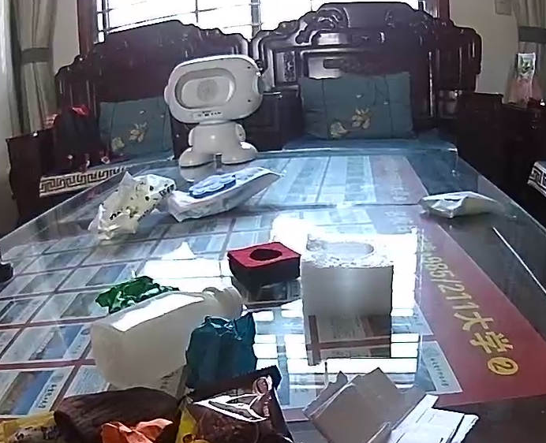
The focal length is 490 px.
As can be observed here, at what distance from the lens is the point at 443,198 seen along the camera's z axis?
729mm

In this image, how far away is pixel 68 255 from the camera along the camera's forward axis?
27.84 inches

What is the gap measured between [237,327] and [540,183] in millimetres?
1500

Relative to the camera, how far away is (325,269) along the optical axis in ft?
1.39

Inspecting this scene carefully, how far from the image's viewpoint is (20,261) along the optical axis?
2.333 feet

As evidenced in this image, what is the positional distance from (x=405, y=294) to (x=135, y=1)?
2.69m

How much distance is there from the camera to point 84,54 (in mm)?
2505

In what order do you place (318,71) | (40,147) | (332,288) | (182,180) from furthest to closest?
(318,71) > (40,147) > (182,180) > (332,288)

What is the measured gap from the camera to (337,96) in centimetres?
224.9

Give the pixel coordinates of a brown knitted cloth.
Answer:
(113,413)

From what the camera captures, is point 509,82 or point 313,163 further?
point 509,82

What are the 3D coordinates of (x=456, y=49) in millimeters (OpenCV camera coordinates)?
(860, -892, 2179)

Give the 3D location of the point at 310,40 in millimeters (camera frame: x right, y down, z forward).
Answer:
(165, -929, 2345)

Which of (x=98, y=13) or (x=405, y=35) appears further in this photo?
(x=98, y=13)

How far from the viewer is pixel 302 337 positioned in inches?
15.98

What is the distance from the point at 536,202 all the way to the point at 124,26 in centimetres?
234.4

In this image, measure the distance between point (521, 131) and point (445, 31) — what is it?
0.78 m

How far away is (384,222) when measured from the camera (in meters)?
0.70
